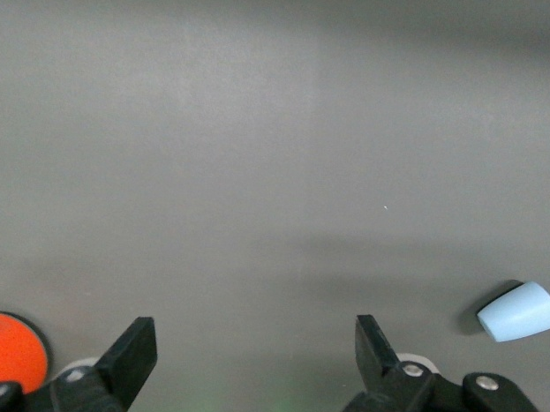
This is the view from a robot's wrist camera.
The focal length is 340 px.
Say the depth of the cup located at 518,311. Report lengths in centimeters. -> 54.2 cm
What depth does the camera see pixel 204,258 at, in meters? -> 0.599 m
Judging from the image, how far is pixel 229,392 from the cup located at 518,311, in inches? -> 20.7 in
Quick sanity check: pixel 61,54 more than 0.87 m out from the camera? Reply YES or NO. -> NO
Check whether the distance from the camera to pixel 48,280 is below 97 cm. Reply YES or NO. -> YES
